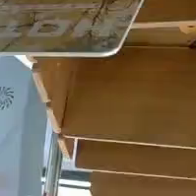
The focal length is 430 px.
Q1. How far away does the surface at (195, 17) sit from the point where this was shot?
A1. 5.8 in

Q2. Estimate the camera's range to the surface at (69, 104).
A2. 8.8 in

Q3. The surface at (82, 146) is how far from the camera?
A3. 9.4 in

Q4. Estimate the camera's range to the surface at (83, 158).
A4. 9.3 in

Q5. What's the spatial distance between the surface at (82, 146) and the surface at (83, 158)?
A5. 0.3 in

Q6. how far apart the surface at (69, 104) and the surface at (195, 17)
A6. 3.7 in

